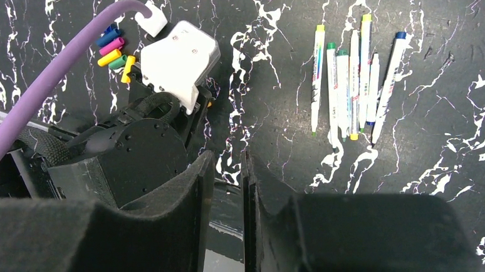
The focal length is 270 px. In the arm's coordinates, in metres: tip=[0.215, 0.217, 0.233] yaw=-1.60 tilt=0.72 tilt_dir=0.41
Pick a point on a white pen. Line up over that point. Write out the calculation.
White pen: pixel (399, 45)
Where the gripper would land: (290, 100)
Error right in the picture: about 0.116 m
Error up in the picture: about 0.068 m
Picture right, in the arm's axes = (cos(yaw), sin(yaw)) = (cos(-1.60), sin(-1.60)) = (-0.029, -1.000)
Picture up, in the arm's axes = (-sin(yaw), cos(yaw)) = (1.000, -0.029)
Move = error right * picture right + error up * picture up = 0.116 * (-0.029, -1.000) + 0.068 * (1.000, -0.029) = (0.065, -0.118) m
New position = tip + move = (0.215, 0.217) + (0.065, -0.118) = (0.280, 0.099) m
Length of the move = sqrt(0.065^2 + (-0.118)^2) = 0.135 m
Already lined up (within 0.02 m)? 0.135 >= 0.02, so no
